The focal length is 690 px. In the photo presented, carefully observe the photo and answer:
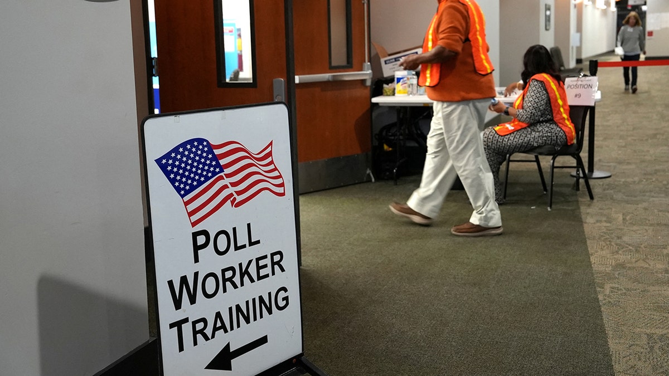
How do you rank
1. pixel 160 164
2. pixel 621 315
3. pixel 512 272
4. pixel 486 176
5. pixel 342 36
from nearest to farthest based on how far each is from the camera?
pixel 160 164 → pixel 621 315 → pixel 512 272 → pixel 486 176 → pixel 342 36

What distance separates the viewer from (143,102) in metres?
4.27

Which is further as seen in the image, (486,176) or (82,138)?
(486,176)

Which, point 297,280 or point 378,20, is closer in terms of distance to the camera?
point 297,280

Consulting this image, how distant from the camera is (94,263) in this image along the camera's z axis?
81.9 inches

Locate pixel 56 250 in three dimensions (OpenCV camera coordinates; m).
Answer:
(-0.77, 0.17, 1.93)

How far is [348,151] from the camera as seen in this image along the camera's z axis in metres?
6.02

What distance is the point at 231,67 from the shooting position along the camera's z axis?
3.62m

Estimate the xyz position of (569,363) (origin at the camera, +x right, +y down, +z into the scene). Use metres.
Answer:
(0.86, 0.64, 2.53)

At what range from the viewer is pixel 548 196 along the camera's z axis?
5.33 metres

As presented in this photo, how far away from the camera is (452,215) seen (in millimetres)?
4836

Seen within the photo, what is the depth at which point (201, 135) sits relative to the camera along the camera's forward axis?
1.83 m

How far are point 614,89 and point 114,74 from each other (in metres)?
13.6

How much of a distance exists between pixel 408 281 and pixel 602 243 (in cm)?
135

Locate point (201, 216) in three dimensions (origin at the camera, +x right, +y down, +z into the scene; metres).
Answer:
(-0.35, 0.08, 1.82)

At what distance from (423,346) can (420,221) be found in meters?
1.86

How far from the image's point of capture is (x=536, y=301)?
3170 mm

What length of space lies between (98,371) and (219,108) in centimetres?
92

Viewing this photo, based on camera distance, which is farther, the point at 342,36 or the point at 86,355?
the point at 342,36

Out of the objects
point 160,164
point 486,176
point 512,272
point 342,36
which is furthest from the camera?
point 342,36

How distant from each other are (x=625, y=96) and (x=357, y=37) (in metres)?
8.63

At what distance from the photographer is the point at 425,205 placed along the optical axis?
4.42 metres

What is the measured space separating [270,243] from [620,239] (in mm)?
2866
